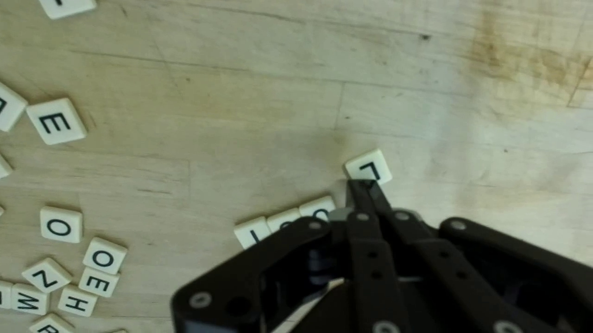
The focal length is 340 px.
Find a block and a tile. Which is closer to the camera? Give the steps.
Block: at (58, 125), depth ~ 15.2 cm
Tile: at (60, 220), depth ~ 17.5 cm
Depths: 15.2 < 17.5
Closer to the camera: block
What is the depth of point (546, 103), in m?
0.16
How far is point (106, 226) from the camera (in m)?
0.18
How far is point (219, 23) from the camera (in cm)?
14.0
